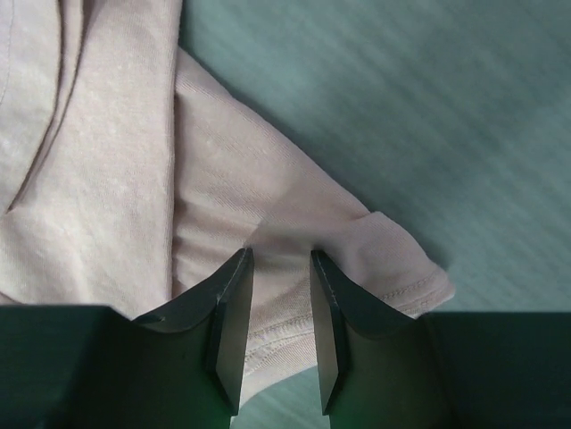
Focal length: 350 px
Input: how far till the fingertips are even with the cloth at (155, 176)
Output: 2.0 centimeters
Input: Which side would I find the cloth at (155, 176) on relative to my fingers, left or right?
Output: Left
